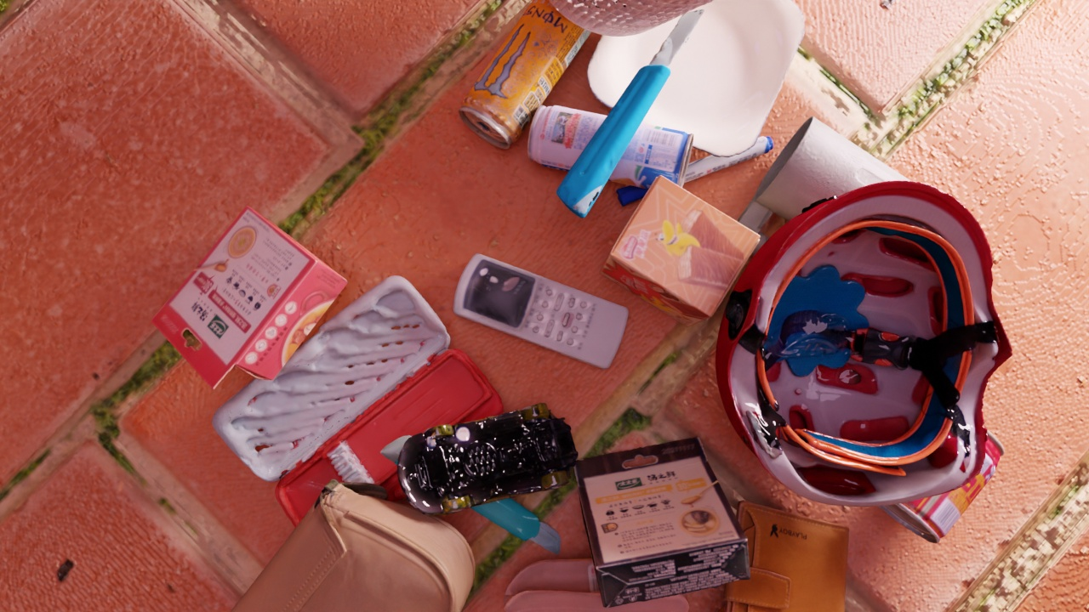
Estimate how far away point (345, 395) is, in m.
0.629
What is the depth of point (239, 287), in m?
0.621
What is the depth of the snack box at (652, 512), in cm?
62.3
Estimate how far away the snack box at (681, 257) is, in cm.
64.7
